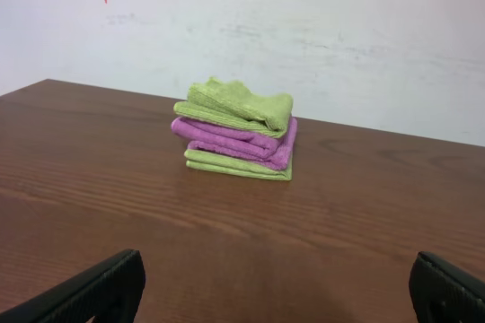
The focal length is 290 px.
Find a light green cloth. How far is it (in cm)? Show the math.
Pixel: (223, 104)
Edges: (188, 93), (289, 117)
Span in pixels = sqrt((289 - 188)^2 + (117 - 93)^2) = 104 px
Physical span: about 14.5 cm
Depth = focal length * physical span / span in pixels = 290 * 14.5 / 104 = 40.4 cm
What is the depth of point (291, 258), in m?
0.307
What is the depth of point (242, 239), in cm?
32.3
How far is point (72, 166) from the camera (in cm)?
39.5
